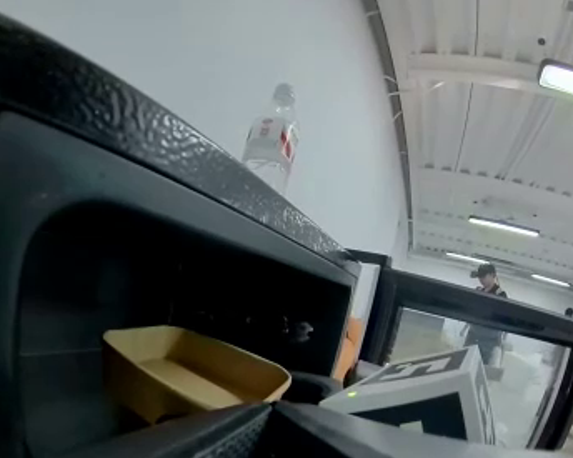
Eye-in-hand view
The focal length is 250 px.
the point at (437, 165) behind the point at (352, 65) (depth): 185.0 centimeters
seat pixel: seat not visible
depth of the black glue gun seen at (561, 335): not visible
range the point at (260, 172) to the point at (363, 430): 29.2 centimeters
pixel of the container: (192, 368)
